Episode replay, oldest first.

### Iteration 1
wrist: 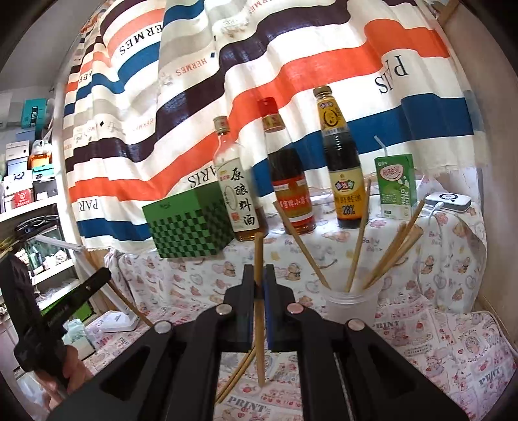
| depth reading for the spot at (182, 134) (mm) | 403 |
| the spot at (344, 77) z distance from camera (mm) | 262 |

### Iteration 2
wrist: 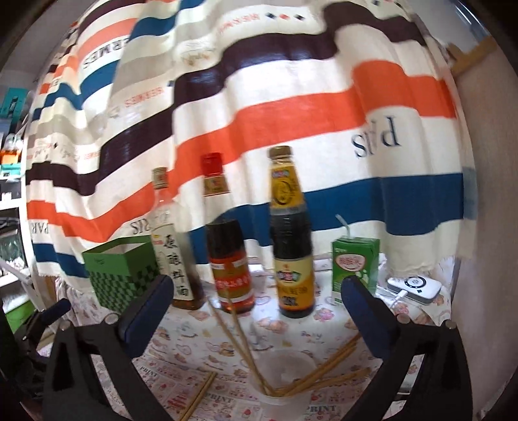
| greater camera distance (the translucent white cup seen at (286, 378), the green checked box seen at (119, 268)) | green checked box |

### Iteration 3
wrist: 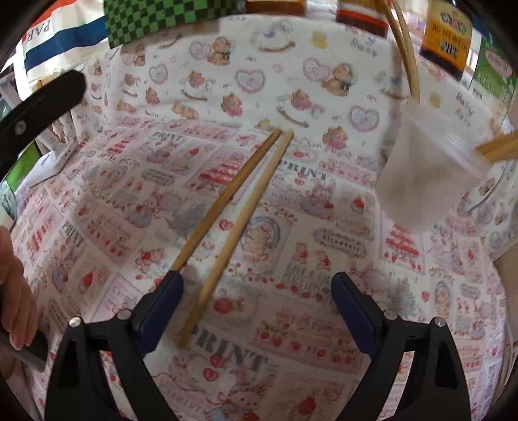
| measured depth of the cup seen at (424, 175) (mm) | 105 |
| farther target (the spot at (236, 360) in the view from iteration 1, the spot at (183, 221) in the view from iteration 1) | spot at (183, 221) in the view from iteration 1 |
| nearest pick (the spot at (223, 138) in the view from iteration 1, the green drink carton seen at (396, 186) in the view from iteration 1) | green drink carton seen at (396, 186) in the view from iteration 1 |
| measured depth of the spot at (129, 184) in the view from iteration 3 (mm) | 169 |
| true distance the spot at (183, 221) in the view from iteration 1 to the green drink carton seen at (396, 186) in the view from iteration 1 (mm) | 391 |
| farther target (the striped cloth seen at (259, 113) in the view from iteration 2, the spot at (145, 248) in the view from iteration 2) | spot at (145, 248) in the view from iteration 2 |
